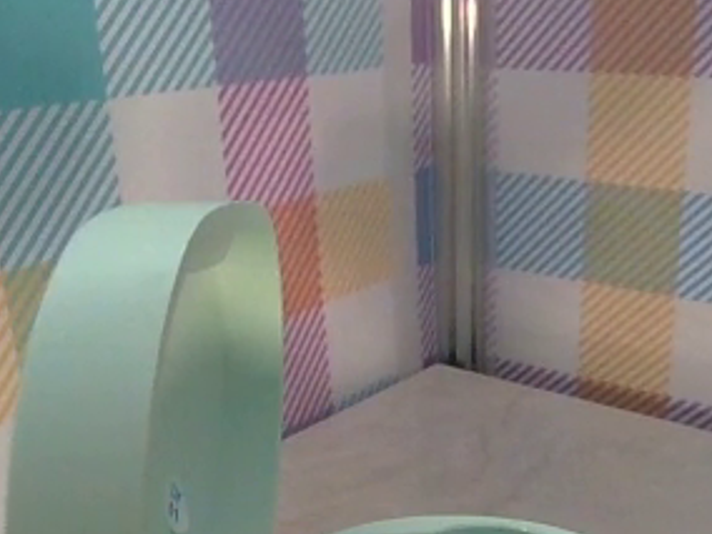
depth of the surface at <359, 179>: 82.1 cm
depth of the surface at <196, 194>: 69.3 cm
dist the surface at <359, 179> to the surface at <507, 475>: 28.3 cm
